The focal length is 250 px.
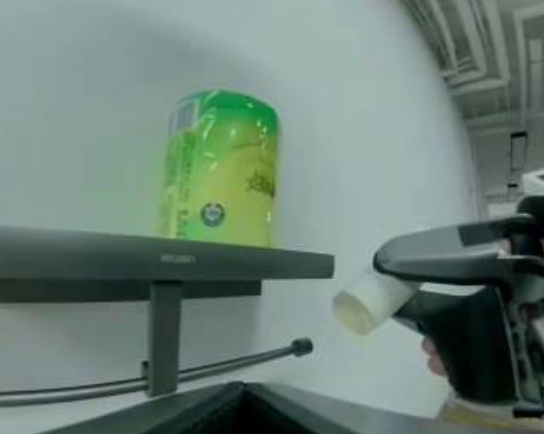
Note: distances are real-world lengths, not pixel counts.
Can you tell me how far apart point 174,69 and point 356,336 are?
0.467 meters

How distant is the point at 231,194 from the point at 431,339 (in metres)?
0.175

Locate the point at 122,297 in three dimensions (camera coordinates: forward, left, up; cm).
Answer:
(16.9, 11.7, -6.0)

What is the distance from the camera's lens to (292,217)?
315 mm

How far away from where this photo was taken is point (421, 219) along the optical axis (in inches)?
26.17

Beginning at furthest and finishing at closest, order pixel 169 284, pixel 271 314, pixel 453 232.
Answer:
1. pixel 271 314
2. pixel 453 232
3. pixel 169 284

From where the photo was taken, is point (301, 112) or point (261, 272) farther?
point (301, 112)

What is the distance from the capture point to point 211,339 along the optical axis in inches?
8.71

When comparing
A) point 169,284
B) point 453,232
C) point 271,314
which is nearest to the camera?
point 169,284

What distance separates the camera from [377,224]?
0.473 meters

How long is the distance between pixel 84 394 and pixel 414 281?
211 mm

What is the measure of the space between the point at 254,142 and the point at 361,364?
0.452 meters

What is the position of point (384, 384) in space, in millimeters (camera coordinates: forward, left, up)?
(498, -283, -388)

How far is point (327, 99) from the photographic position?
39.5cm

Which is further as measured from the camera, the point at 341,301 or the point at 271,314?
the point at 271,314

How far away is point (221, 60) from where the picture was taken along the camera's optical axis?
26.2 cm

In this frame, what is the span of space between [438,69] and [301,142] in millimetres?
1808

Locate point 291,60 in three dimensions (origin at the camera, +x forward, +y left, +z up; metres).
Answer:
(0.344, -0.030, 0.223)

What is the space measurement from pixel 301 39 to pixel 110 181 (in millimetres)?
359

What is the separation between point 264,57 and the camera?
1.012ft

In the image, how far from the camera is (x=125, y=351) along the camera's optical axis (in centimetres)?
16.4

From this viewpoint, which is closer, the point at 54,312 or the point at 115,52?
the point at 54,312

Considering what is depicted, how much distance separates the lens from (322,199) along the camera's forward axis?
359 mm
